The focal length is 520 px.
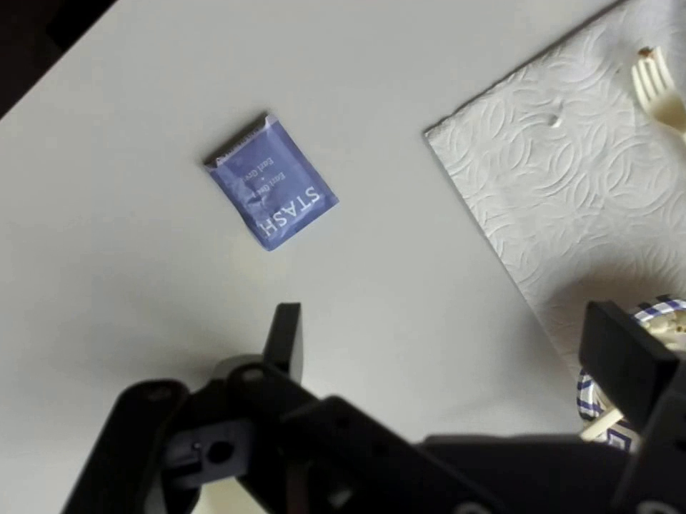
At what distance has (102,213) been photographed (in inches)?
14.85

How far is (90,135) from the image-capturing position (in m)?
0.36

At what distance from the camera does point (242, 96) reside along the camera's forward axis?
13.94 inches

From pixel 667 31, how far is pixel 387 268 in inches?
9.57

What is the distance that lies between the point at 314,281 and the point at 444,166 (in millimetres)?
127

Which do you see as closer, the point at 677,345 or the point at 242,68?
the point at 242,68

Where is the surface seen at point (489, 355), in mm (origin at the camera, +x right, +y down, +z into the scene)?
(117, 79, 417)

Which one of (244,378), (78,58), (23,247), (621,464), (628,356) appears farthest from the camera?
(23,247)

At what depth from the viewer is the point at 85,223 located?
379 millimetres

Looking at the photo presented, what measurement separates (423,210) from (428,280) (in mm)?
54

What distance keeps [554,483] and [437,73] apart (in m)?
0.31

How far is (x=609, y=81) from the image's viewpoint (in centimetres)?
35.3

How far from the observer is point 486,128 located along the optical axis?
0.36 metres

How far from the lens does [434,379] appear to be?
1.388ft

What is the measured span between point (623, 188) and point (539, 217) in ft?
0.20

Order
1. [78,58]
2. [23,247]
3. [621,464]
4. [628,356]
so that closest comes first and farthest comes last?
1. [621,464]
2. [628,356]
3. [78,58]
4. [23,247]

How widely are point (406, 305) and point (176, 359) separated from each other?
0.19m

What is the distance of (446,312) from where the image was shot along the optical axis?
40.5cm

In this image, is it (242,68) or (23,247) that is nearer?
(242,68)

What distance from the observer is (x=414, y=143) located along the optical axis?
0.36m

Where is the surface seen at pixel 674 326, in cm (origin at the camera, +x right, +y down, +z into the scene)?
(25.2, 5.3, 39.5)

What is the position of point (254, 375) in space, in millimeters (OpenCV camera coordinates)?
(-19, 26, 114)

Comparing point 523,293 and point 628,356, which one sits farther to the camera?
point 523,293
